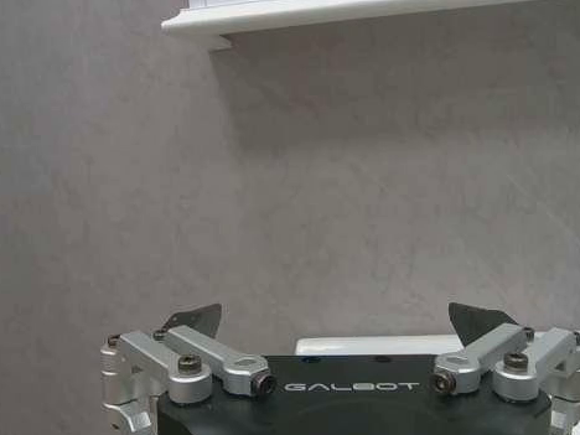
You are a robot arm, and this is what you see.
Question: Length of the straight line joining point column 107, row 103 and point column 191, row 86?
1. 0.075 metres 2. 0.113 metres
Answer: 2. 0.113 metres

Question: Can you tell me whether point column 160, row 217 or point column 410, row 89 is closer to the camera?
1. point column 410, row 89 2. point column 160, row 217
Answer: 1. point column 410, row 89

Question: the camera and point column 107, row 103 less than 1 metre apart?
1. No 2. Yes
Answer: 2. Yes

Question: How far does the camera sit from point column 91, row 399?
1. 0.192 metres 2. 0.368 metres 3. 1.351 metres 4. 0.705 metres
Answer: 4. 0.705 metres

